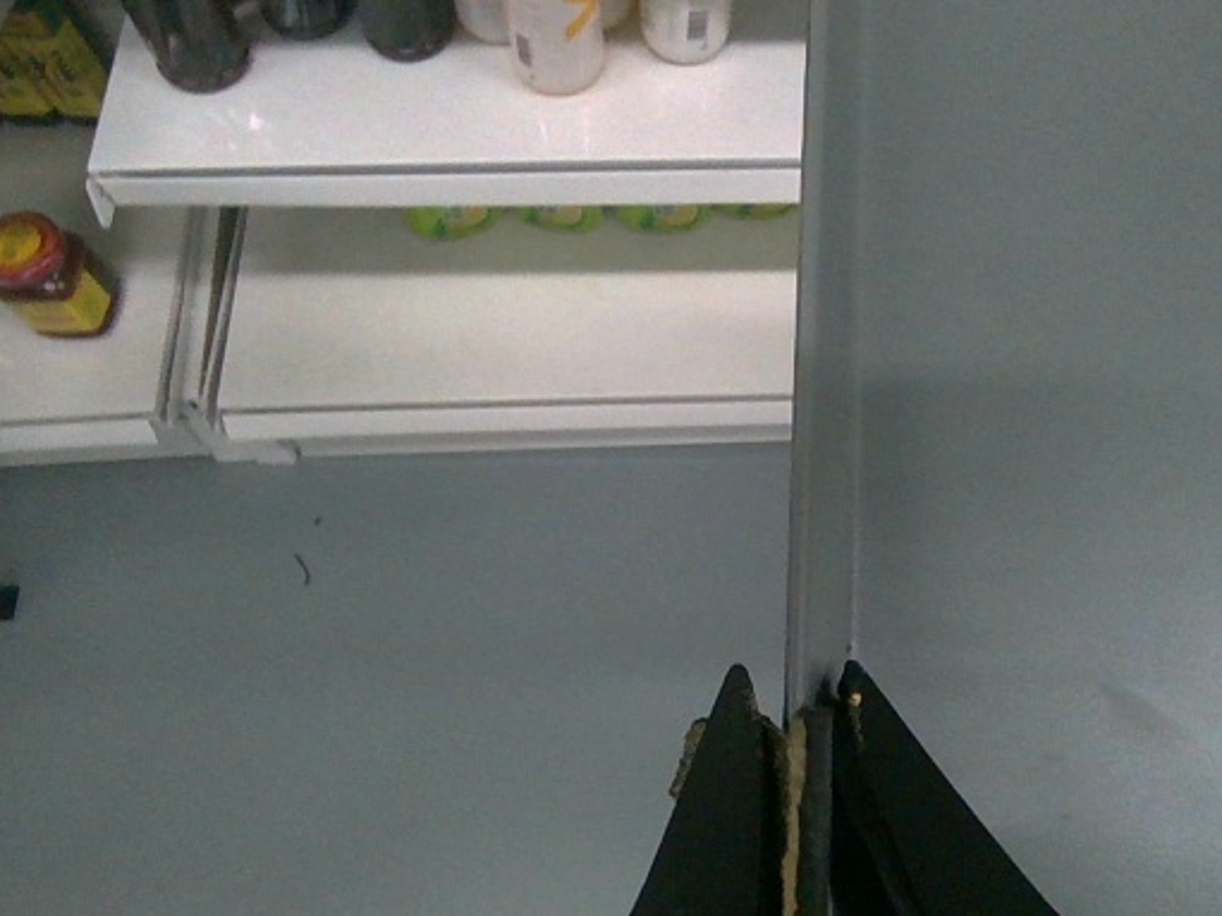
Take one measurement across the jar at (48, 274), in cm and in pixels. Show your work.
True size ≈ 7.7 cm
Endpoints: (19, 310), (77, 240)
Size in the image = √((77 - 19)² + (310 - 240)²) = 91 px
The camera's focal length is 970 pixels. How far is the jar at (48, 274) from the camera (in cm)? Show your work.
Distance = focal length · true size / size in the image = 970 · 7.7 / 91 = 82.1 cm
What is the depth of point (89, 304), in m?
0.844
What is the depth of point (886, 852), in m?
0.074
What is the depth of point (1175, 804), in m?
0.105
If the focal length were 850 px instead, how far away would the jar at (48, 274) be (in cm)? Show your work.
Distance = focal length · true size / size in the image = 850 · 7.7 / 91 = 71.9 cm
